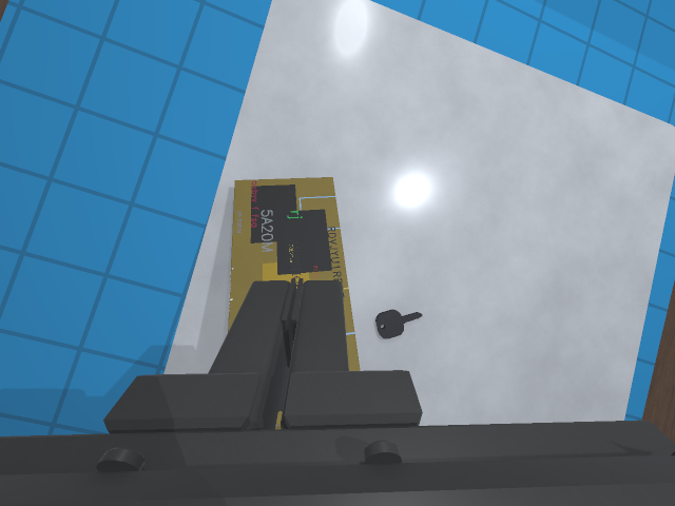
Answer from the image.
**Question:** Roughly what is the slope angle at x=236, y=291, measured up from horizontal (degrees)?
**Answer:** 22°.

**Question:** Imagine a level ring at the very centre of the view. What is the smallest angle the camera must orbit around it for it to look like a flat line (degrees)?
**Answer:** 82°.

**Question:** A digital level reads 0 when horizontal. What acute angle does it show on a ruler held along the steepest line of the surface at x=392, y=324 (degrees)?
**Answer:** 0°.

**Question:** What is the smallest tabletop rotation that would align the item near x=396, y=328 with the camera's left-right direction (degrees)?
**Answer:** 14°.

